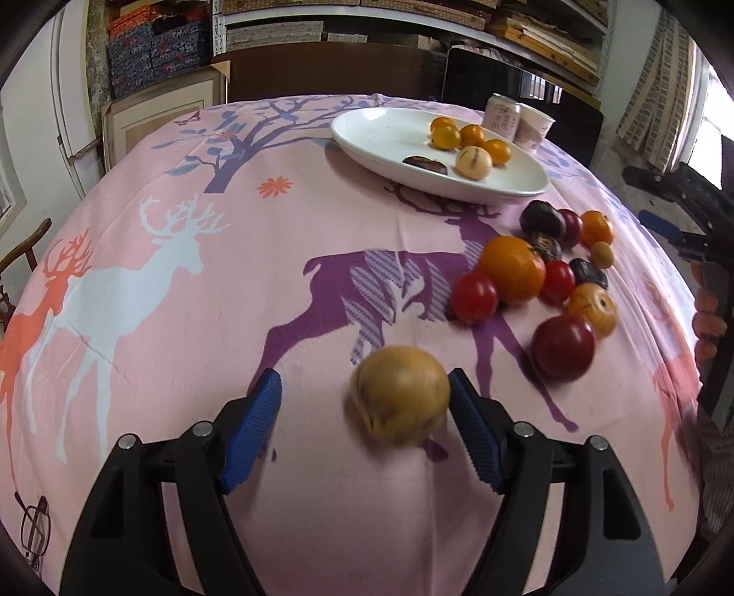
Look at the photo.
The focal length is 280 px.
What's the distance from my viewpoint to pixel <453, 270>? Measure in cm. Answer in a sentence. Relative to the camera, pixel <453, 270> sits at a depth of 18.4 cm.
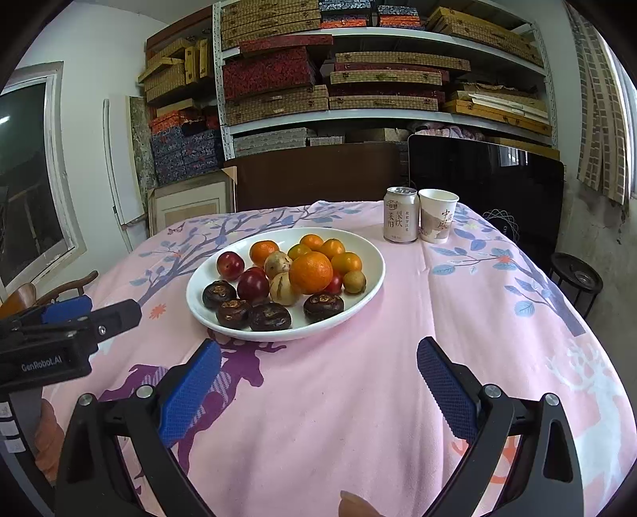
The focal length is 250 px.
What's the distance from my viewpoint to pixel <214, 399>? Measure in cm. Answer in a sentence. Relative to the camera, pixel <214, 399> sits at a depth of 18.3 cm.
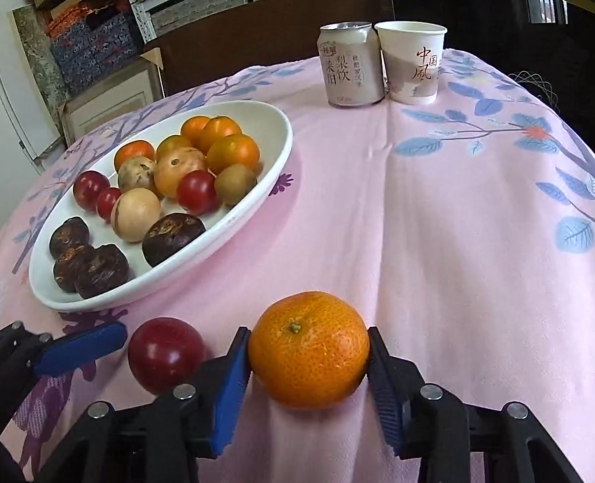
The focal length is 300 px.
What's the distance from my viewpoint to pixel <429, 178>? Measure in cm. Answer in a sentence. Relative to the camera, pixel <429, 178> sits at a depth of 18.3 cm.
